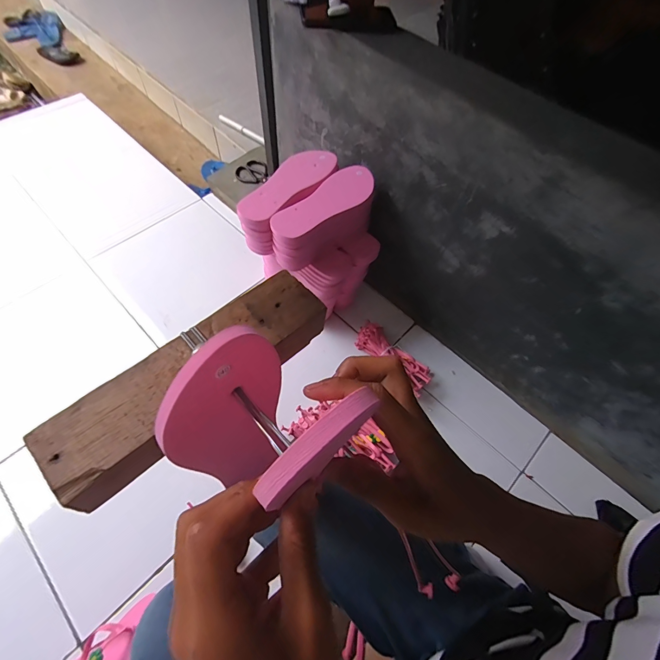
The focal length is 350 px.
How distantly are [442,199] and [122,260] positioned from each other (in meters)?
0.901

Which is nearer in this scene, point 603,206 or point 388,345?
point 603,206

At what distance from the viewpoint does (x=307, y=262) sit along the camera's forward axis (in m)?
0.721

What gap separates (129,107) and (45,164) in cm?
56.9

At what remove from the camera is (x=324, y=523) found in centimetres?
39.9

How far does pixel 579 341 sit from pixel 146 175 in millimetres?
1326

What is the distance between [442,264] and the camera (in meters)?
0.756

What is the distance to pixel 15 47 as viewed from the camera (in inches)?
68.48

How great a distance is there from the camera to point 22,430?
2.606 ft

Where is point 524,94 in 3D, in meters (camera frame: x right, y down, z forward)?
(0.298, -0.362, 0.542)

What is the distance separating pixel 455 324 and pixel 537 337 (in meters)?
0.186

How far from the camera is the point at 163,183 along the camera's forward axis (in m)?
1.183

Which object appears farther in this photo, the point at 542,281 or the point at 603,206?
the point at 542,281

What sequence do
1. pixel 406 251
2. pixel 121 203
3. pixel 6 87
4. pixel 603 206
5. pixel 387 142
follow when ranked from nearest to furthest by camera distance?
pixel 603 206 < pixel 387 142 < pixel 406 251 < pixel 121 203 < pixel 6 87

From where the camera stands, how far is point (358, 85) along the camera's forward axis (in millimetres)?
654

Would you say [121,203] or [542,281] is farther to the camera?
[121,203]

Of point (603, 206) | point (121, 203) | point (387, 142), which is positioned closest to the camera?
point (603, 206)

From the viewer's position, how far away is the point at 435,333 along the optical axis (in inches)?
35.63

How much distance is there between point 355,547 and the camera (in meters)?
0.400

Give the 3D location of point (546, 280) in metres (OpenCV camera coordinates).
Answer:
(0.368, -0.084, 0.599)

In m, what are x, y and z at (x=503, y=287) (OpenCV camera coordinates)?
(0.332, -0.082, 0.675)

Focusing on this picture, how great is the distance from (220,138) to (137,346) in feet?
2.968

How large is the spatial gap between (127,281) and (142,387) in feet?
2.978
